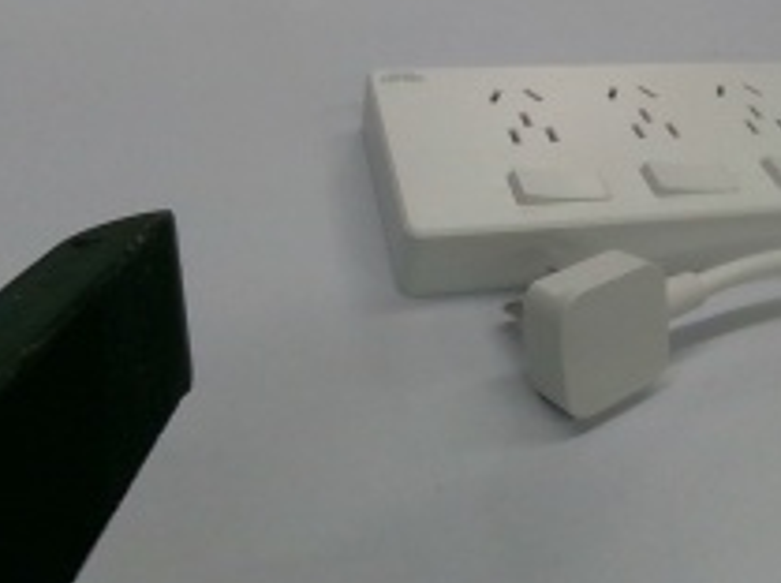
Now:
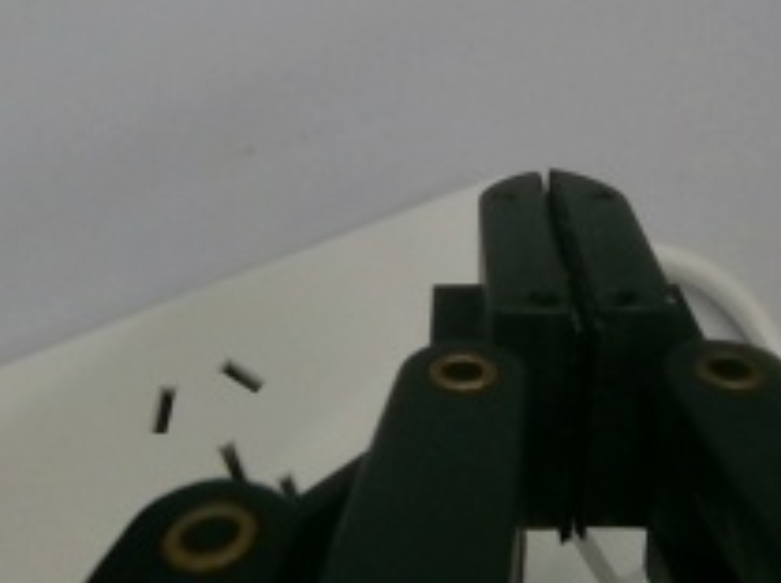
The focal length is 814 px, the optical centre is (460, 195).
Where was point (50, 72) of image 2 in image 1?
[605, 10]
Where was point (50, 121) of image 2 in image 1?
[609, 26]
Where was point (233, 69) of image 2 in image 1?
[697, 26]
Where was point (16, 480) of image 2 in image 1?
[664, 93]
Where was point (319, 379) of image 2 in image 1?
out of view
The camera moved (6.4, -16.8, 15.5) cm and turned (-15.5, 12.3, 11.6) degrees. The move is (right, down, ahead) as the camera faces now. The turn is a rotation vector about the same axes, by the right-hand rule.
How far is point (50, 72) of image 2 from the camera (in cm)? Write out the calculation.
Same point in image 1: (605, 10)
Lens distortion: small
With the camera's turn undone = (605, 10) rotated by (15.5, -12.3, -11.6) degrees = (367, -250)
Parallax in y = -250 − 72 = -322 px
Pixels from centre = -250 − 195 = -445 px
Depth = (focal length × move down − pixels from centre × move ahead) / parallax = (814 × (-16.8) − (-445) × 15.5) / (-322) = (-13675.2 − (-6897.5)) / (-322) = -6777.7 / (-322) = 21.0 cm
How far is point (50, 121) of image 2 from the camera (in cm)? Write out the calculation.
Same point in image 1: (609, 26)
Lens distortion: small
With the camera's turn undone = (609, 26) rotated by (15.5, -12.3, -11.6) degrees = (375, -231)
Parallax in y = -231 − 121 = -352 px
Pixels from centre = -231 − 195 = -426 px
Depth = (focal length × move down − pixels from centre × move ahead) / parallax = (814 × (-16.8) − (-426) × 15.5) / (-352) = (-13675.2 − (-6603)) / (-352) = -7072.2 / (-352) = 20.1 cm
